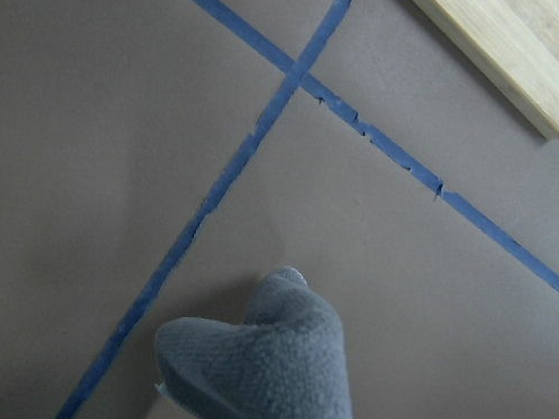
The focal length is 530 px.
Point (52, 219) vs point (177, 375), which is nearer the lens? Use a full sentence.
Between point (52, 219) and point (177, 375), the lens is nearest to point (177, 375).

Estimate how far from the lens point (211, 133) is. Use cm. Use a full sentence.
Point (211, 133) has a depth from the camera of 31.4 cm.

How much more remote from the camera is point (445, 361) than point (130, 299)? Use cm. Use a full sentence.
Measured from the camera, point (445, 361) sits behind point (130, 299) by 7.0 cm.

